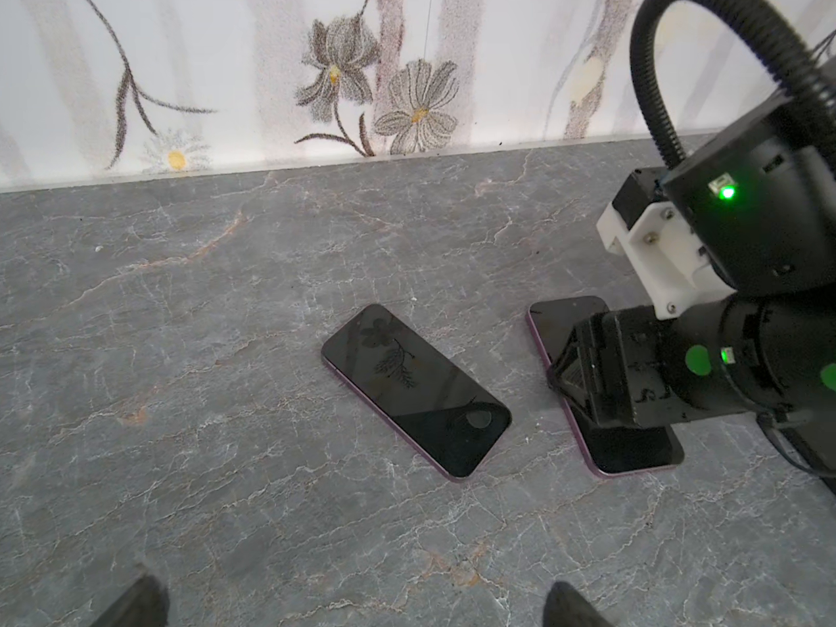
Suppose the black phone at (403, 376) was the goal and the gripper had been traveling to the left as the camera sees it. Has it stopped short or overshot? overshot
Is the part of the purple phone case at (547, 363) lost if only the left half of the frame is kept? yes
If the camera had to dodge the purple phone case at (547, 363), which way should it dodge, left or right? left
